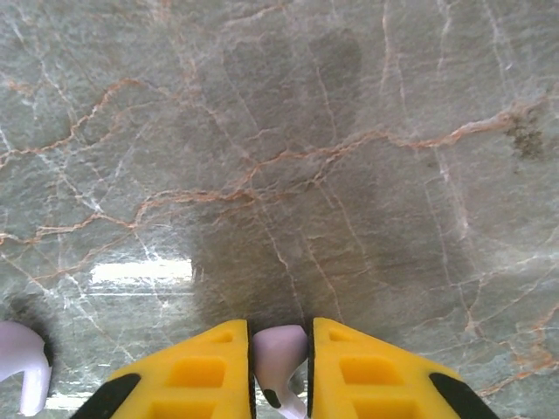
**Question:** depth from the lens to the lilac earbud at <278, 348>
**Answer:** about 3.5 in

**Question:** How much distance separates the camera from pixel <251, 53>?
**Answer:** about 2.8 in

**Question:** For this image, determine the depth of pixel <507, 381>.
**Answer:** about 3.9 in

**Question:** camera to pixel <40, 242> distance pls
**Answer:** about 3.4 in

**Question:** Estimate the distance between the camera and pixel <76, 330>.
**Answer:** about 3.7 in

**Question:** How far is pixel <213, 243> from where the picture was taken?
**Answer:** about 3.3 in

